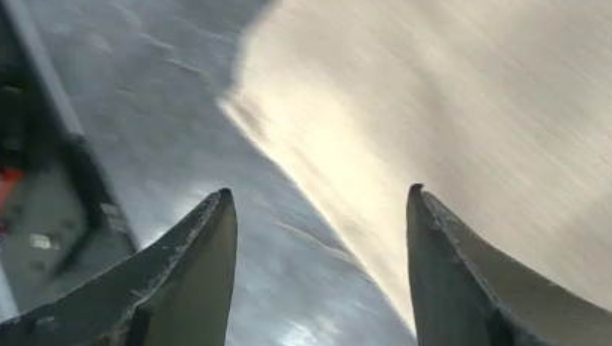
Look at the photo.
Judging by eye, pixel (106, 53) is 34.6 cm from the camera.
In this image, the depth of pixel (35, 337) is roughly 7.1 cm.
Judging by eye, pixel (169, 316) is 8.9 cm from the camera.
Comparing pixel (468, 17) with pixel (75, 106), the nearer to the camera is pixel (468, 17).
